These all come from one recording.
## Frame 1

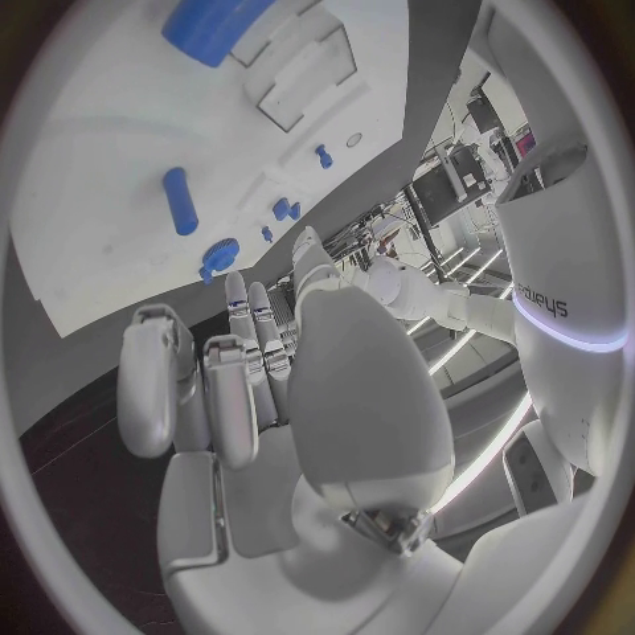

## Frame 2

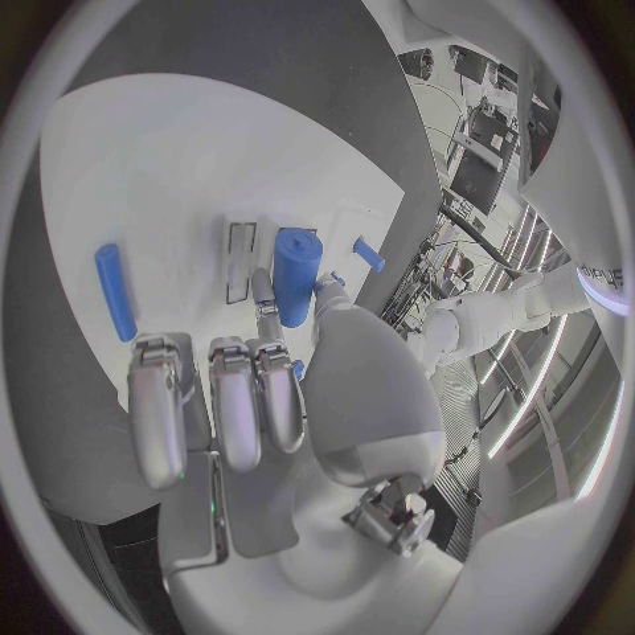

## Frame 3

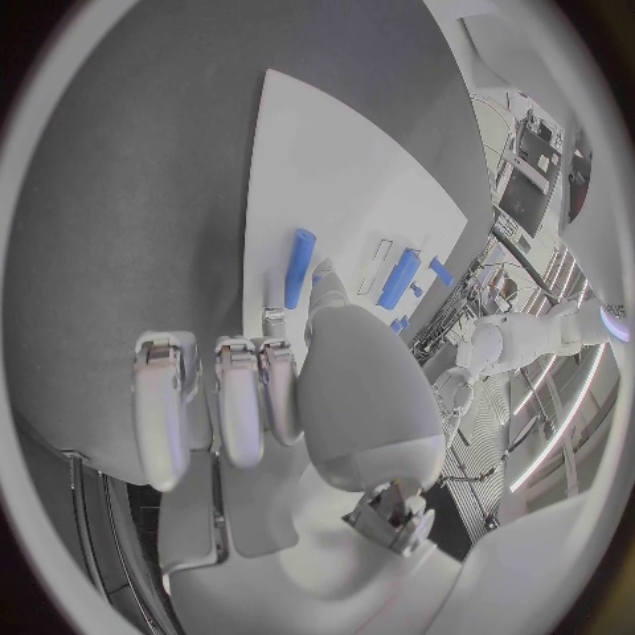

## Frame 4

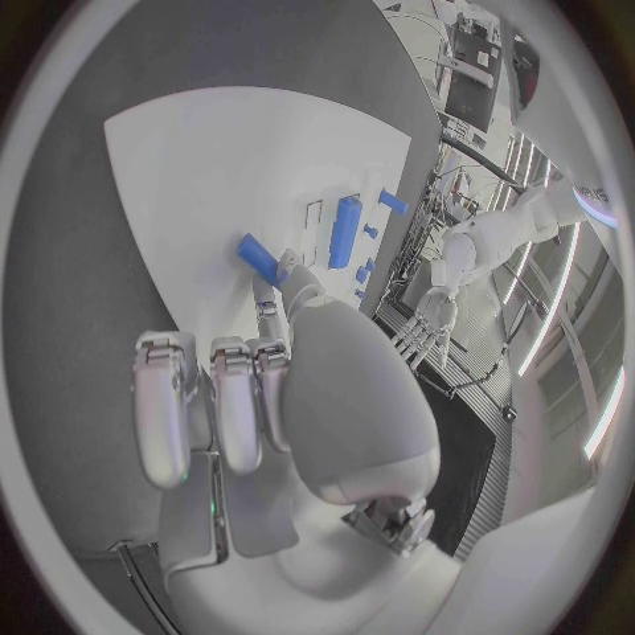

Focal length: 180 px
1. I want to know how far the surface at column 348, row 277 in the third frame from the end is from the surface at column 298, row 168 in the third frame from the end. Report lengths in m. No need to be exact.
0.17 m
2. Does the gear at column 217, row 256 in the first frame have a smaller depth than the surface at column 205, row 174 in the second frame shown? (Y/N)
N
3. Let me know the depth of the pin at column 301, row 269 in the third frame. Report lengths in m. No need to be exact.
0.12 m
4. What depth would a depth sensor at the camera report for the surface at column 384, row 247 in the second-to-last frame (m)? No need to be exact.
0.16 m
